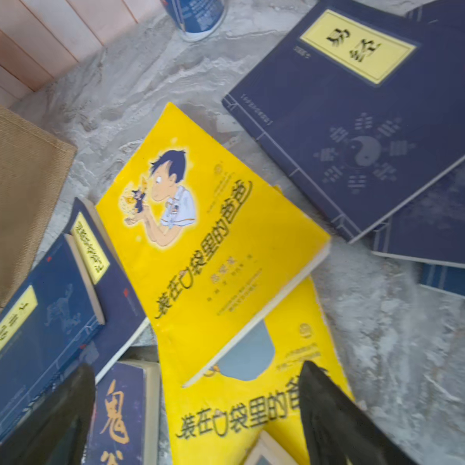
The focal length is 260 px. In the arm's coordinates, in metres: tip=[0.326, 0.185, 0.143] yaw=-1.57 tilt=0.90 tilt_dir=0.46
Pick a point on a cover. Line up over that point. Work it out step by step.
Cover: at (216, 244)
Spot straight below the gripper: (276, 350)
Gap right in the image: about -0.039 m
Gap up in the image: about 0.075 m
Image right, in the arm's axes = (cos(yaw), sin(yaw)) = (cos(-1.57), sin(-1.57)) = (0.001, -1.000)
Image up, in the arm's axes = (-sin(yaw), cos(yaw)) = (1.000, 0.001)
Move = gap right * image right + gap up * image up = -0.039 * (0.001, -1.000) + 0.075 * (1.000, 0.001) = (0.075, 0.039) m
Goal = tip + move = (0.326, 0.185) + (0.075, 0.039) = (0.401, 0.224) m
Distance to move = sqrt(0.075^2 + 0.039^2) = 0.085 m
Lined up already (within 0.02 m)? 0.085 >= 0.02, so no
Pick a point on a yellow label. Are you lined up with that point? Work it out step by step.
Yellow label: at (366, 50)
Spot straight below the gripper: (276, 350)
Gap right in the image: about 0.091 m
Gap up in the image: about 0.213 m
Image right, in the arm's axes = (cos(yaw), sin(yaw)) = (cos(-1.57), sin(-1.57)) = (0.001, -1.000)
Image up, in the arm's axes = (-sin(yaw), cos(yaw)) = (1.000, 0.001)
Move = gap right * image right + gap up * image up = 0.091 * (0.001, -1.000) + 0.213 * (1.000, 0.001) = (0.213, -0.091) m
Goal = tip + move = (0.326, 0.185) + (0.213, -0.091) = (0.539, 0.094) m
Distance to move = sqrt(0.213^2 + (-0.091)^2) = 0.232 m
Lined up (within 0.02 m)? 0.232 >= 0.02, so no
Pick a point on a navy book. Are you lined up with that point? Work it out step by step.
Navy book: at (376, 95)
Spot straight below the gripper: (276, 350)
Gap right in the image: about 0.091 m
Gap up in the image: about 0.173 m
Image right, in the arm's axes = (cos(yaw), sin(yaw)) = (cos(-1.57), sin(-1.57)) = (0.001, -1.000)
Image up, in the arm's axes = (-sin(yaw), cos(yaw)) = (1.000, 0.001)
Move = gap right * image right + gap up * image up = 0.091 * (0.001, -1.000) + 0.173 * (1.000, 0.001) = (0.173, -0.091) m
Goal = tip + move = (0.326, 0.185) + (0.173, -0.091) = (0.499, 0.094) m
Distance to move = sqrt(0.173^2 + (-0.091)^2) = 0.195 m
Lined up (within 0.02 m)? 0.195 >= 0.02, so no
